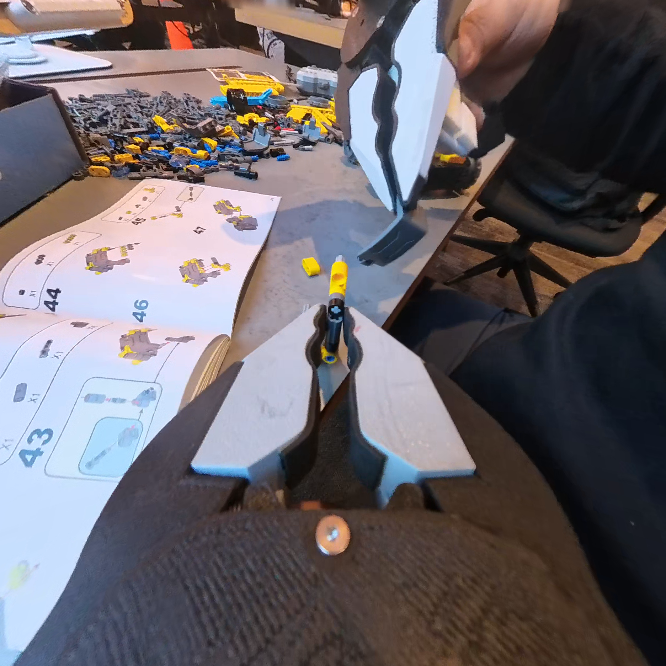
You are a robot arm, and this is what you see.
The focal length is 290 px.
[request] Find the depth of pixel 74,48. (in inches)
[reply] 73.5 inches
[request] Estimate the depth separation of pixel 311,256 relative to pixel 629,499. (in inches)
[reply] 4.4 inches
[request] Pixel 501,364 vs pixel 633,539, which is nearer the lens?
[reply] pixel 633,539
